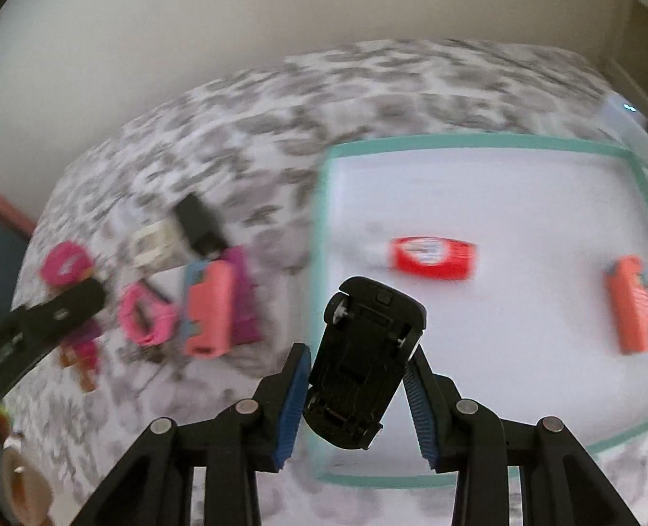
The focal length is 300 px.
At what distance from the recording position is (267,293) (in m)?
0.219

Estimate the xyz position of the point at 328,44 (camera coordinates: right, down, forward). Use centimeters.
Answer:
(-0.2, -34.3, 37.1)

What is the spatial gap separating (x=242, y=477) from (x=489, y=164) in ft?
0.835

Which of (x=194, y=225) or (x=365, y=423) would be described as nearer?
(x=365, y=423)

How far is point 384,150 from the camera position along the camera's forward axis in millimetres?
217

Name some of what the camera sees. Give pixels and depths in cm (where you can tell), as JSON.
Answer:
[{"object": "pink watch", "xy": [146, 322], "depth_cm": 20.0}, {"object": "red bottle", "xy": [431, 258], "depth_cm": 17.0}, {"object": "black toy car", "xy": [364, 362], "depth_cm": 10.0}, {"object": "orange block", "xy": [630, 303]}]

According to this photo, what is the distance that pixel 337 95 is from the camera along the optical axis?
0.297 metres

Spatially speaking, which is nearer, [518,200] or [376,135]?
[518,200]

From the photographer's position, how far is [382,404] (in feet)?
0.316

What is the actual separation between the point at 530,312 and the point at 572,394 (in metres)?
0.066

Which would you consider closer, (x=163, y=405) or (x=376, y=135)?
(x=163, y=405)

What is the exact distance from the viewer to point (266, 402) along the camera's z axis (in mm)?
81

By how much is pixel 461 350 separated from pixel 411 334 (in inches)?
3.67

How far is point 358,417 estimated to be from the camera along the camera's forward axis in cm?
10.0

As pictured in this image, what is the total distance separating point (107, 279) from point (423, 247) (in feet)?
1.149

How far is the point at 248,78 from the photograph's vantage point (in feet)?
1.259

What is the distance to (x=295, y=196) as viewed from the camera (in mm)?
250

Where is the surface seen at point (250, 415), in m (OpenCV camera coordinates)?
(-0.021, 0.042, 0.073)
